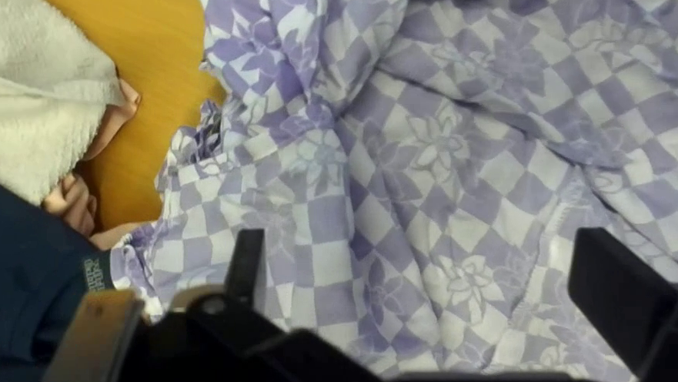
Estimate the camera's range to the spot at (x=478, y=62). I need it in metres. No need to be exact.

0.23

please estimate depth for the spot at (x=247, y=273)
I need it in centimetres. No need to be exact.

13

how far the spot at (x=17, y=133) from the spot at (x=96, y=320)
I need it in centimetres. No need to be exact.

31

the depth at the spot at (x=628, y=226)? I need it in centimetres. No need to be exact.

23

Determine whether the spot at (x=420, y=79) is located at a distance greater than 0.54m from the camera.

no

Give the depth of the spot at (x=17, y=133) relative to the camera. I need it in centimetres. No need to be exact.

36

